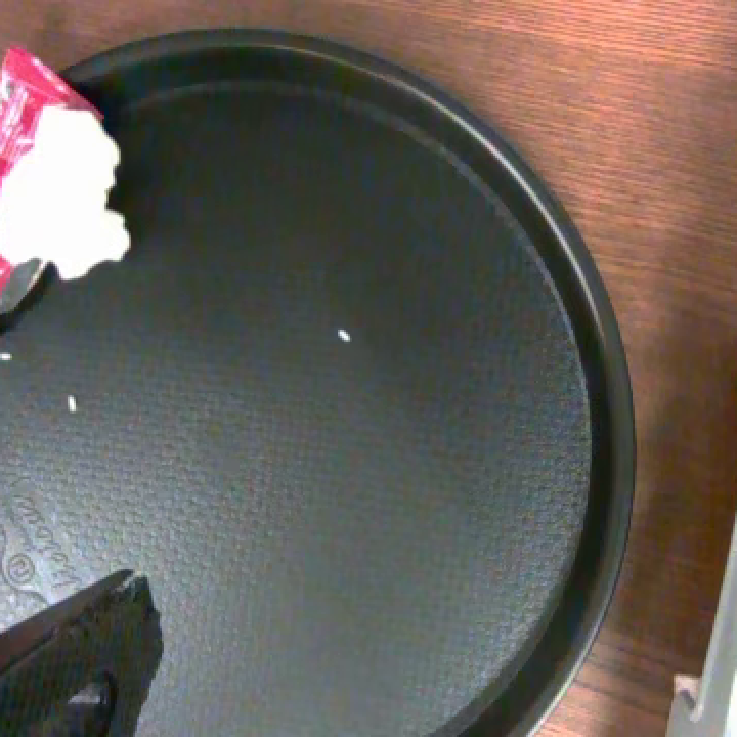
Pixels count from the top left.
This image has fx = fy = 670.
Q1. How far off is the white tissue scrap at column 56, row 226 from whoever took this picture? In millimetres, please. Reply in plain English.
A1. Somewhere near 284mm.

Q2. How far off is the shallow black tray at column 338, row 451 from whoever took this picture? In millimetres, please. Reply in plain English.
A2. Somewhere near 296mm.

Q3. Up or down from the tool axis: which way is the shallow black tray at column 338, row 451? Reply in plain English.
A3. It's down.

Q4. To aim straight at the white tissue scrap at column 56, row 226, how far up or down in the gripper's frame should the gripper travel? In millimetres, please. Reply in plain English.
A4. 8mm up in the tool frame.

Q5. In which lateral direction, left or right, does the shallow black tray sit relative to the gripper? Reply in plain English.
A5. For the shallow black tray, it's left.

